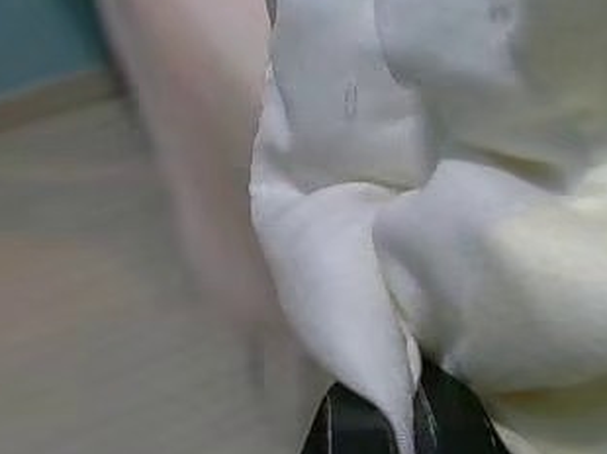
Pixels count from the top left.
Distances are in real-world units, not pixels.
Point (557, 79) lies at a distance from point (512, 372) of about 3.1 cm.
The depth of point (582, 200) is 8.1 cm.
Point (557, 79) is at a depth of 8.2 cm.
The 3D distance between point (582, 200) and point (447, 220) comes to 1.5 cm.
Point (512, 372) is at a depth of 8.3 cm.
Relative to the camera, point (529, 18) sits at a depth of 8.1 cm.
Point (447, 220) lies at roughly 9.0 cm from the camera.
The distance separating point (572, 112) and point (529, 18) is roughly 1.0 cm.
